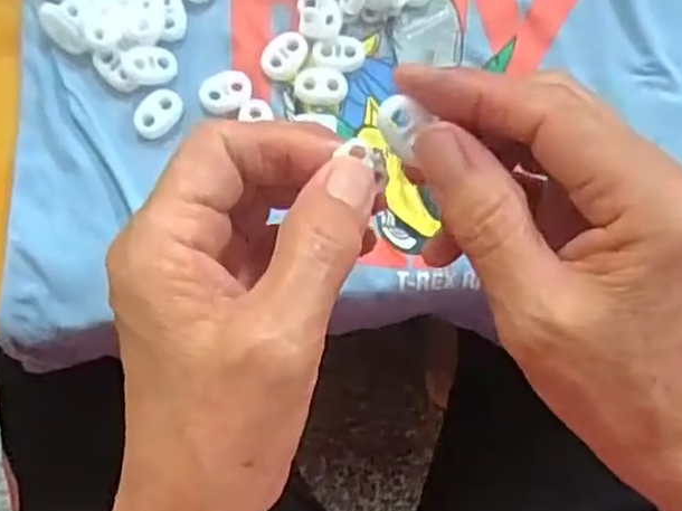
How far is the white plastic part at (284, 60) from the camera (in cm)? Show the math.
Edge pixels: (285, 32), (285, 82)
Actual size ≈ 2.2 cm
Size in the image = 82 − 32 = 50 px
Focal length ≈ 750 px
Distance from the camera = focal length × actual size ÷ size in the image = 750 × 2.2 ÷ 50 = 33.0 cm
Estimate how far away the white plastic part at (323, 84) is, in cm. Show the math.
Edge pixels: (292, 87), (348, 87)
Actual size ≈ 2.4 cm
Size in the image = 348 − 292 = 56 px
Distance from the camera = focal length × actual size ÷ size in the image = 750 × 2.4 ÷ 56 = 32.1 cm
